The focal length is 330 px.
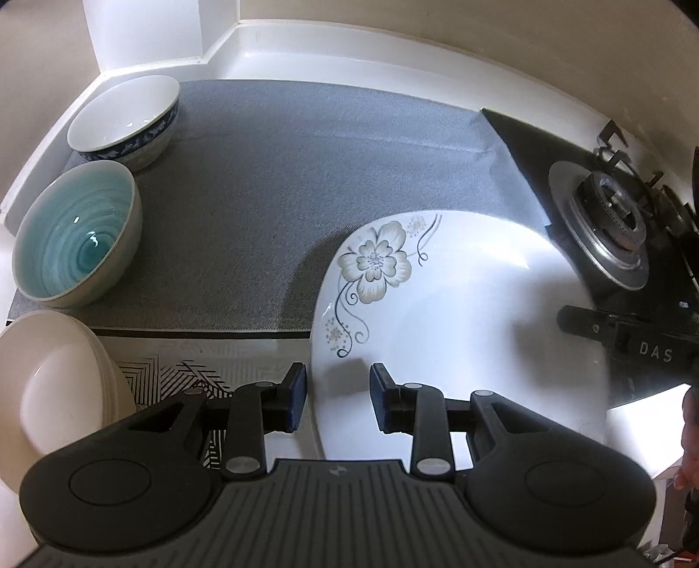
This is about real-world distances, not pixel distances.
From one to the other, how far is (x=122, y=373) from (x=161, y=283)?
7.4 cm

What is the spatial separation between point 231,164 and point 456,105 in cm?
31.2

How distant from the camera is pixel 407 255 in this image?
0.196m

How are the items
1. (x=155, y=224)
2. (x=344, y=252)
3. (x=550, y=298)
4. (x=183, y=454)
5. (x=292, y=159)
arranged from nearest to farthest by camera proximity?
(x=183, y=454) → (x=344, y=252) → (x=550, y=298) → (x=155, y=224) → (x=292, y=159)

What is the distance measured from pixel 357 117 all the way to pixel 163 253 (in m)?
0.239

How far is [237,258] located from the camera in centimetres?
22.9

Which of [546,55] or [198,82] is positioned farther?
[546,55]

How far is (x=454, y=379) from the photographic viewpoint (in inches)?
7.50

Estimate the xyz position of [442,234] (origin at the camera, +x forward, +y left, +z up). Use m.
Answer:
(0.201, -0.064, 0.037)

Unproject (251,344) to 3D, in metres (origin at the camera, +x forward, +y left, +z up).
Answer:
(0.204, 0.059, -0.035)

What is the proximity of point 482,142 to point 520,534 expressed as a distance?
0.391 m

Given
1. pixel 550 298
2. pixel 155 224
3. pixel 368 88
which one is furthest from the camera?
pixel 368 88

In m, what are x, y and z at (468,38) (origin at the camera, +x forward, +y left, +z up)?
(0.362, -0.195, 0.391)

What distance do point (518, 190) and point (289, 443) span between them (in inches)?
12.51

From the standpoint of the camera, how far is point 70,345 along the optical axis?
0.456 ft

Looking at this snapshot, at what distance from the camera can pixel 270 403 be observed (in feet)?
0.314

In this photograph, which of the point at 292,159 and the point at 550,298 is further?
the point at 292,159

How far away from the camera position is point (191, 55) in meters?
0.274

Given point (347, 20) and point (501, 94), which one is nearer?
point (347, 20)

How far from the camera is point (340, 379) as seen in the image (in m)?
0.156

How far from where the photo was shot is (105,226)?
0.712 ft

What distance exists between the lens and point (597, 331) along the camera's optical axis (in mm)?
174

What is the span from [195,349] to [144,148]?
0.181m
